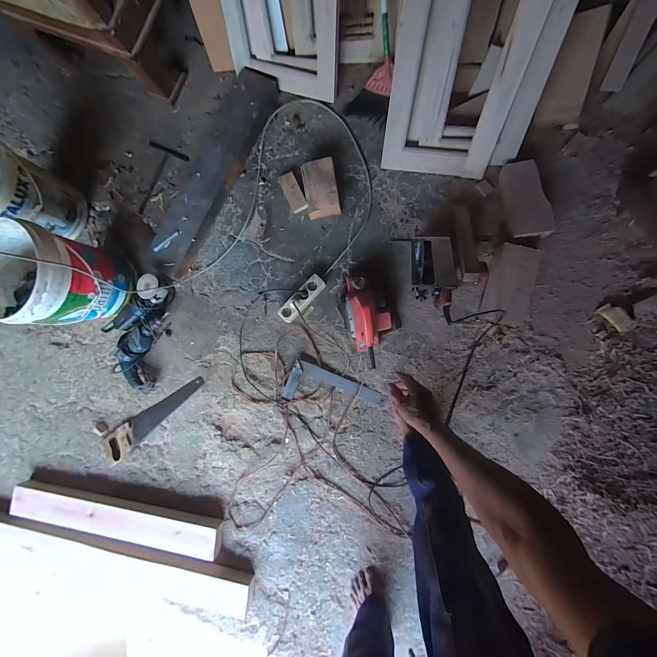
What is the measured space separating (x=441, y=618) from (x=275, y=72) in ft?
5.275

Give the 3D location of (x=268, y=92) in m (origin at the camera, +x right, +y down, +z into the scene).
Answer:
(-0.232, -0.904, 1.115)

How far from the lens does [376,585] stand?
1005mm

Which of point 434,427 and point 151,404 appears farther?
point 151,404

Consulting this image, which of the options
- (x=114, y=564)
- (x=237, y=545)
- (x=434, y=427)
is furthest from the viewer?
(x=114, y=564)

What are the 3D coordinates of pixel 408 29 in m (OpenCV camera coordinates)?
(0.211, -0.790, 0.768)

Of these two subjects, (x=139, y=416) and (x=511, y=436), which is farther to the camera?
(x=139, y=416)

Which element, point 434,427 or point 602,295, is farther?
point 602,295

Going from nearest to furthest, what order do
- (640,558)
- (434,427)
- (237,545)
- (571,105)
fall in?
(434,427), (640,558), (571,105), (237,545)

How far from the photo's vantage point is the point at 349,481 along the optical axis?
41.01 inches

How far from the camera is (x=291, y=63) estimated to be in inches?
42.77

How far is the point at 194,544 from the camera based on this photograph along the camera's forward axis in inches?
42.64

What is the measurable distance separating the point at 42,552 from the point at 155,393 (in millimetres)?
864

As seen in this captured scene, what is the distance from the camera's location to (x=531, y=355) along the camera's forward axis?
96.5 centimetres

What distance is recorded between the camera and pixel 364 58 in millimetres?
1069

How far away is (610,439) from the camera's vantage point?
0.890m

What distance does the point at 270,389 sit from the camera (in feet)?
3.600

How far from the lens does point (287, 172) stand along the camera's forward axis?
1095mm

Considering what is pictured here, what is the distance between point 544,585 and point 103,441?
1.448 m

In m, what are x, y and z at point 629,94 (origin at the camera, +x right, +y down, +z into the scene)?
(0.959, -0.745, 0.927)

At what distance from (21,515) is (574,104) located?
7.999 feet

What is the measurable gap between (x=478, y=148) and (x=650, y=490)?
43.76 inches

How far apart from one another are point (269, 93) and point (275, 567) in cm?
177.9
